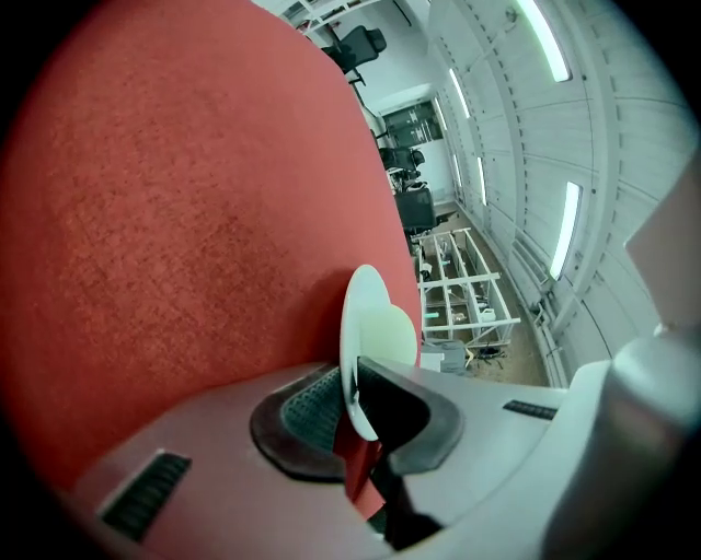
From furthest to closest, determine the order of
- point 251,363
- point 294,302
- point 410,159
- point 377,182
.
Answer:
1. point 410,159
2. point 377,182
3. point 294,302
4. point 251,363

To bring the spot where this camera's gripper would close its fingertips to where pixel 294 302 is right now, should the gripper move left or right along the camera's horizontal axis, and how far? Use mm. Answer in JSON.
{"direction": "left", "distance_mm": 36}

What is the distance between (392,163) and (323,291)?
246.3 centimetres

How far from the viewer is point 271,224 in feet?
0.235

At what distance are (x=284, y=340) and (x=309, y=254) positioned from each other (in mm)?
50

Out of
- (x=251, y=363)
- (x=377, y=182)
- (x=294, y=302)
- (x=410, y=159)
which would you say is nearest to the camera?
(x=251, y=363)

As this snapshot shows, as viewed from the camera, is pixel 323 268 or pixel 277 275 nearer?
pixel 277 275

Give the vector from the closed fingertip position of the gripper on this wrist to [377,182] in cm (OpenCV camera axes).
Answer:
(4.3, -22.7, 16.0)

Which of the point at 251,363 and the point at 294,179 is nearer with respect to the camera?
the point at 251,363

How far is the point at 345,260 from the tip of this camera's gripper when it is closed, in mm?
72

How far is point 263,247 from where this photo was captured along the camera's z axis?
0.067m

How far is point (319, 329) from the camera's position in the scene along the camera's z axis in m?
0.094

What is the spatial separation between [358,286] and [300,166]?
9.4 cm

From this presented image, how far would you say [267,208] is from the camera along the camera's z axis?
0.070 m

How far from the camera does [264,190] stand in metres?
0.069

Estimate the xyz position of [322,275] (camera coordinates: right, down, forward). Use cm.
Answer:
(-1.7, -0.2, 10.3)

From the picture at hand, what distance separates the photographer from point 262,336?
0.204 feet

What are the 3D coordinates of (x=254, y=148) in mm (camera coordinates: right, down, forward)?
(-47, -65, 63)

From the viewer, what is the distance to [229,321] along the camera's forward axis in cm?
5.1

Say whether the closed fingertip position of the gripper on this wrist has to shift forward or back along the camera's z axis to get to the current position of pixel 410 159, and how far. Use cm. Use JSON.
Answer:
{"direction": "forward", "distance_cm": 187.4}

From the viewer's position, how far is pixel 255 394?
0.055 metres

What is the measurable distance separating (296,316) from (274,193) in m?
0.064

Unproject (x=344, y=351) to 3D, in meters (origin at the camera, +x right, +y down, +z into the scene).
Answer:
(-0.003, 0.045, 0.096)

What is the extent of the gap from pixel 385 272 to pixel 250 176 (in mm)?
189

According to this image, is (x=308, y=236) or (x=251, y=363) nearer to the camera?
(x=251, y=363)

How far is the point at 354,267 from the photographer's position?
147 mm
